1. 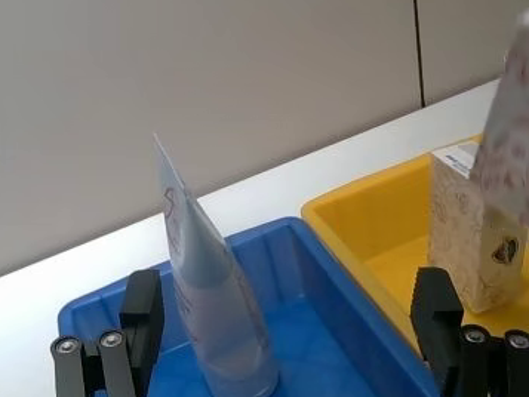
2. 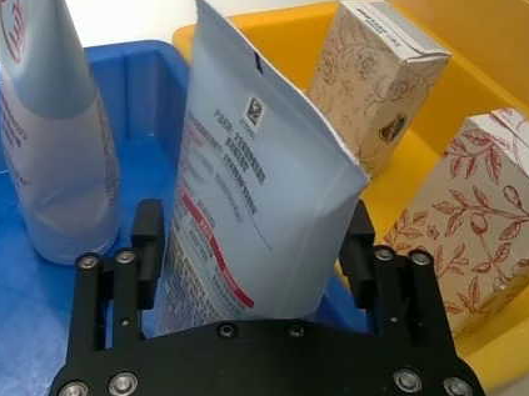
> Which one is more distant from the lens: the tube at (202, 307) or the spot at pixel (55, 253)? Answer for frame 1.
The spot at pixel (55, 253)
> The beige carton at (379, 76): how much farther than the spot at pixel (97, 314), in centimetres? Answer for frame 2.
~12.5 centimetres
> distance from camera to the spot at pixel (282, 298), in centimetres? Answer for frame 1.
~43.8 centimetres
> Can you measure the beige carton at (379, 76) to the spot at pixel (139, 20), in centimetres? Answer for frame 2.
~23.8 centimetres
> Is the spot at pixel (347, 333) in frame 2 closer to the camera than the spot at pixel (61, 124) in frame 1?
Yep
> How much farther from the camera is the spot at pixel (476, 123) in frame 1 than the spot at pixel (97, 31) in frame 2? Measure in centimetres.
25.3 centimetres
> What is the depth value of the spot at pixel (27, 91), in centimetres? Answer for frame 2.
~16.5 centimetres
